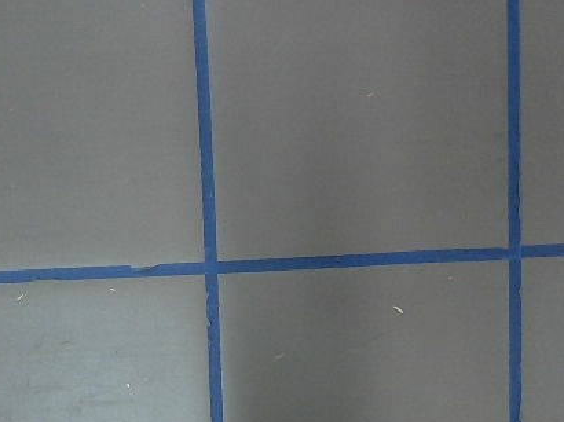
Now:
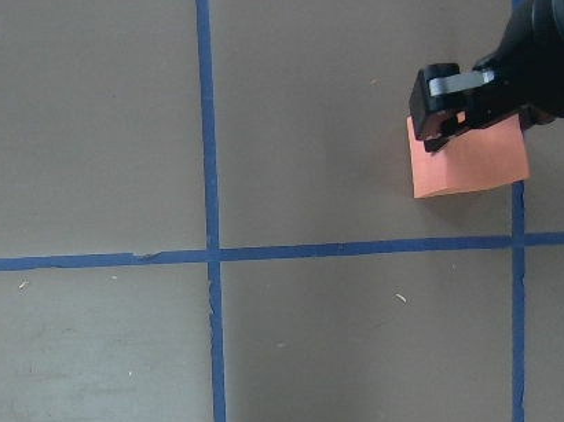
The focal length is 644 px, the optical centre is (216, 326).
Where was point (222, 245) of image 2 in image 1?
[220, 257]
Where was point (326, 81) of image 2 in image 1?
[323, 94]
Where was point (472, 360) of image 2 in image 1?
[469, 372]
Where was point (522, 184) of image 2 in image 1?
[517, 198]
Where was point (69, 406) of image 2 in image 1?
[67, 418]
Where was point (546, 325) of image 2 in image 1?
[543, 336]
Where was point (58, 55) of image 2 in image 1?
[56, 68]
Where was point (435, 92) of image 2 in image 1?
moved
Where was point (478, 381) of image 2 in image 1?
[475, 393]
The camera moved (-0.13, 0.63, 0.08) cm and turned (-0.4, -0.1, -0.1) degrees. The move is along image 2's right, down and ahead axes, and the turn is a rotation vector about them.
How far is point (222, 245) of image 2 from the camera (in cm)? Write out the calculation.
In image 1: (220, 257)
Lens distortion: small
Without the rotation = (220, 257) rotated by (0.4, 0.1, 0.1) degrees = (221, 252)
Parallax in y = 252 − 245 = 7 px, too small to triangulate
Depth by eye ≈ 50.8 cm
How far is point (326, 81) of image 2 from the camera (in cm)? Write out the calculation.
In image 1: (323, 94)
Lens distortion: small
Without the rotation = (323, 94) rotated by (0.4, 0.1, 0.1) degrees = (325, 89)
Parallax in y = 89 − 81 = 8 px, too small to triangulate
Depth by eye ≈ 49.6 cm
